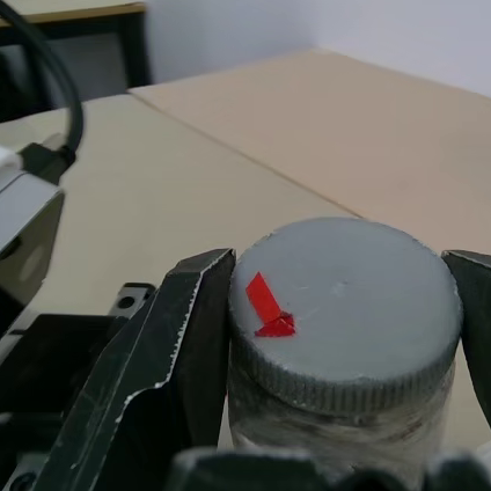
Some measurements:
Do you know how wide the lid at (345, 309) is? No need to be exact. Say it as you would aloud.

Four centimetres.

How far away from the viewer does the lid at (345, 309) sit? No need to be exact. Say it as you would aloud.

Eight centimetres.

